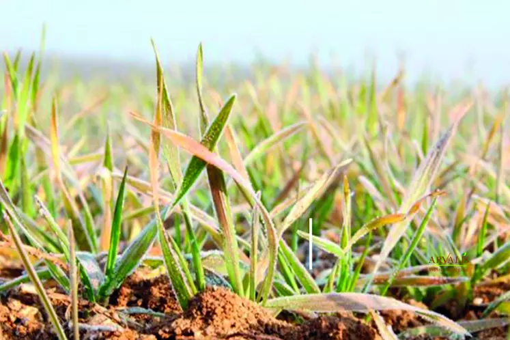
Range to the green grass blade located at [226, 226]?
0.539 m
